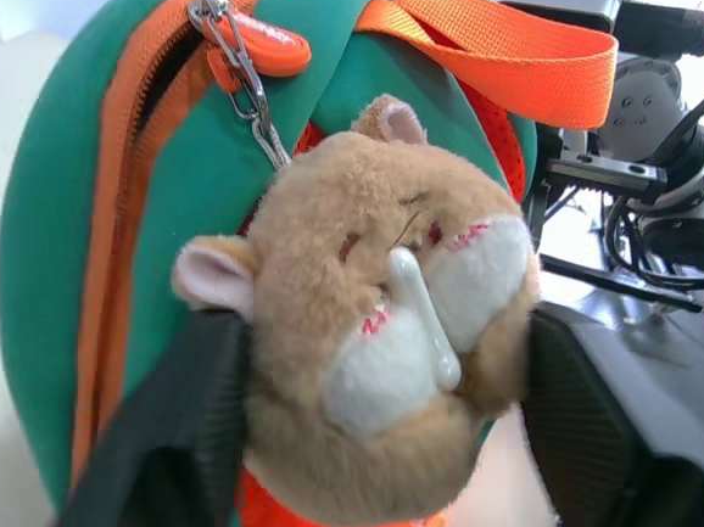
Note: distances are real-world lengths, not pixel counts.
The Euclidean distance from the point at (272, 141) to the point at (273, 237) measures 3.0 cm.
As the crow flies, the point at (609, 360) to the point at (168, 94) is 10.2 cm.
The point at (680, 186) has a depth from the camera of 28.9 cm.
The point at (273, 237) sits 8.7 cm from the camera.
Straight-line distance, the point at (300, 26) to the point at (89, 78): 5.0 cm.
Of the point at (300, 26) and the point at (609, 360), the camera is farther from the point at (300, 26).
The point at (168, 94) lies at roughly 10.7 cm from the camera.
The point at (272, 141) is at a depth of 10.7 cm.
